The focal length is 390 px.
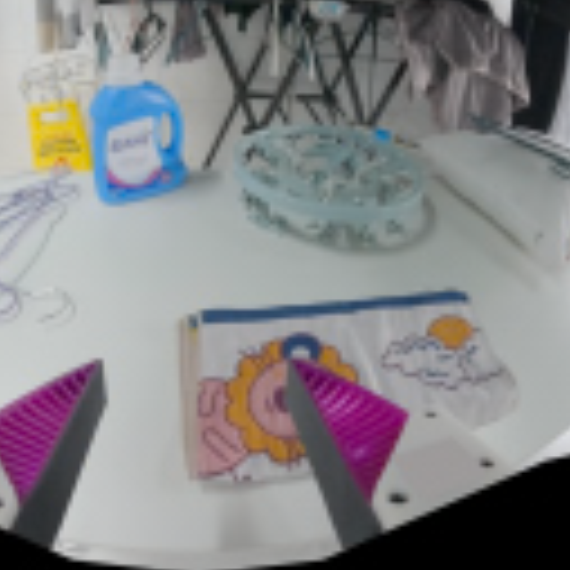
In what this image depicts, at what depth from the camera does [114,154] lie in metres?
0.52

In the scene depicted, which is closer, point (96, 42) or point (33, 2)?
point (96, 42)

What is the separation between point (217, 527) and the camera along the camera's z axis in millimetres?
262

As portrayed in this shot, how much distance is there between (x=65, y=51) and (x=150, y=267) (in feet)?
2.59

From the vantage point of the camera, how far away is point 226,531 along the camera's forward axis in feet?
0.85

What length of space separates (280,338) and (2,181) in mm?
592

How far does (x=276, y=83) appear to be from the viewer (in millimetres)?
1546

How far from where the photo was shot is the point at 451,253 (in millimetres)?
579

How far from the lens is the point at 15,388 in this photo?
1.016 ft

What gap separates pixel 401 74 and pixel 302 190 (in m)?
0.87

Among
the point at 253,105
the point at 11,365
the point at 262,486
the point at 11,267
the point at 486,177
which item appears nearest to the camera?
the point at 262,486

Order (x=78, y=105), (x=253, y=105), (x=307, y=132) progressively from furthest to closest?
(x=253, y=105) > (x=78, y=105) > (x=307, y=132)

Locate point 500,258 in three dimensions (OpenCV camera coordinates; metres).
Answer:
(0.367, -0.027, 0.585)

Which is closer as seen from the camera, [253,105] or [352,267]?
[352,267]

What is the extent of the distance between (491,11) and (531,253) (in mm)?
1064

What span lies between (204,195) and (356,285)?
29.2 centimetres

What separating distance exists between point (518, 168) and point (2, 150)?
77.79 inches

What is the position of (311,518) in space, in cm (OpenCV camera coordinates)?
(3.3, 19.1, 27.8)

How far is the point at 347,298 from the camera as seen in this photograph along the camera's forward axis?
481mm

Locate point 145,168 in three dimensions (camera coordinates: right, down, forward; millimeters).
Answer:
(-212, -179, 560)

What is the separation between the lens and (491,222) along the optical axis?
66.9 cm

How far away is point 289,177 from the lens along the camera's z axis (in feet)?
2.01
